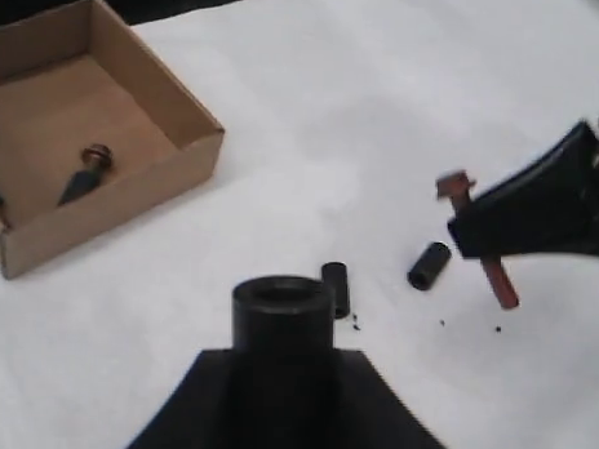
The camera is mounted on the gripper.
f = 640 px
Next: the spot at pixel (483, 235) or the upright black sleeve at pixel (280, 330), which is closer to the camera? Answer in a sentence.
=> The upright black sleeve at pixel (280, 330) is closest.
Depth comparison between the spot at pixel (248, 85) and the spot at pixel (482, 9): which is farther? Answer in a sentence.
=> The spot at pixel (482, 9) is more distant.
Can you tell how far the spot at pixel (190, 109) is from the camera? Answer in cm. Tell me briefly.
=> Maybe 40.2 cm.
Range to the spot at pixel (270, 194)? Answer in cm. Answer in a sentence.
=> That's 43.2 cm.
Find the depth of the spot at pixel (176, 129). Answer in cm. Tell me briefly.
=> 42.3 cm or so.
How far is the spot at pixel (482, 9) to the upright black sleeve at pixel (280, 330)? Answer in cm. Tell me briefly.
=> 61.0 cm
